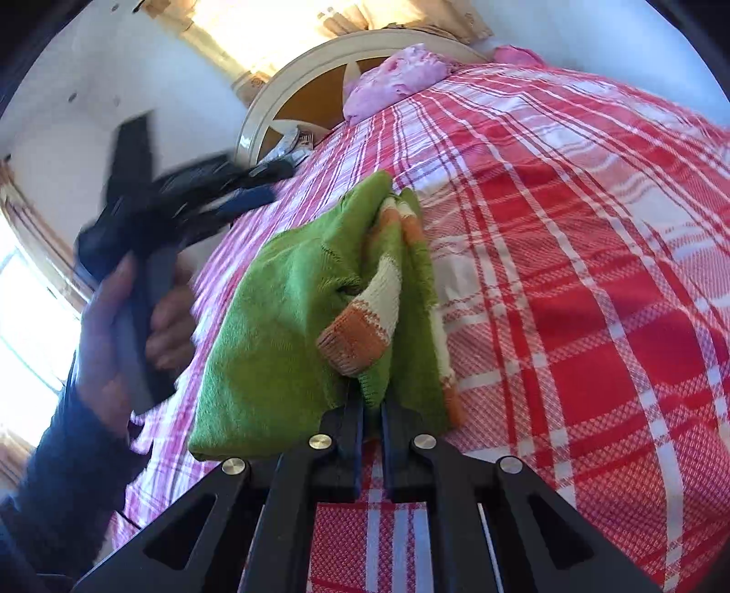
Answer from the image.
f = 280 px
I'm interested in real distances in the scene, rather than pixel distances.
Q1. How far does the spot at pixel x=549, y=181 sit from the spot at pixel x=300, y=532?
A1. Looks like 26.3cm.

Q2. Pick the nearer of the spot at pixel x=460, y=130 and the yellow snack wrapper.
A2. No yellow snack wrapper in view, so I can't say.

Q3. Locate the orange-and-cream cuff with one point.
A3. x=360, y=330

